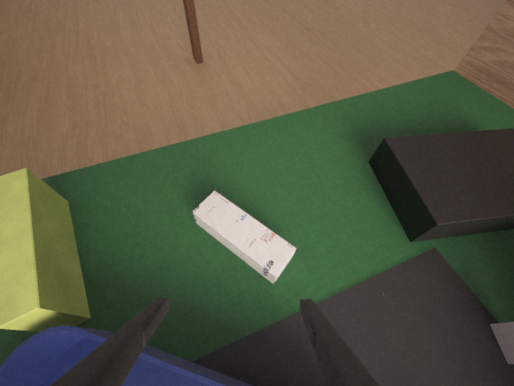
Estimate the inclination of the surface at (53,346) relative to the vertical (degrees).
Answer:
about 0°
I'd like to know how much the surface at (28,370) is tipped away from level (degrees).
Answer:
about 90°
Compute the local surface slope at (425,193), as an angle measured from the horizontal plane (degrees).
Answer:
about 1°
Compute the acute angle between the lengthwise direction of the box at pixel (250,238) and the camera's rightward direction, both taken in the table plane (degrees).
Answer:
about 37°
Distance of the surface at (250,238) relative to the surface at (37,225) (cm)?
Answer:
about 19.0 cm
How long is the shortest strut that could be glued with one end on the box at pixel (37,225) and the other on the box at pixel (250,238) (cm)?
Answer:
about 12.4 cm
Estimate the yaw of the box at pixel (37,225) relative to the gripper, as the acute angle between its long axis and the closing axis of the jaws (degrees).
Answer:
about 59°
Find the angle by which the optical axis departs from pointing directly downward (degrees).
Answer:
about 33°
